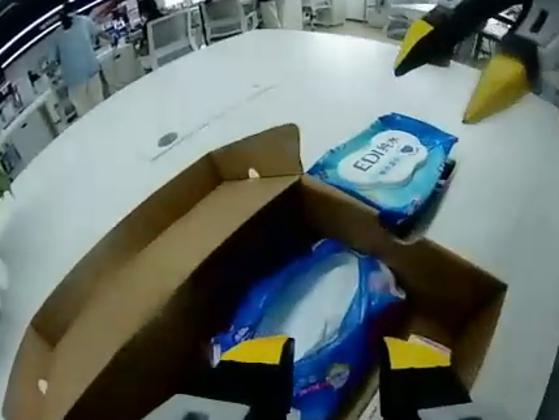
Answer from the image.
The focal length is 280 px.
Question: Camera distance of the surface at column 236, row 51?
Answer: 774 millimeters

Question: Camera distance of the blue soft pack @ column 310, row 321?
Answer: 156 millimeters

Question: Camera distance of the open shoe box @ column 142, row 315?
Answer: 142 millimeters

Question: Camera distance of the surface at column 284, row 13?
Answer: 2885 millimeters

Question: Camera distance of the white table @ column 235, row 101?
Answer: 498 millimeters

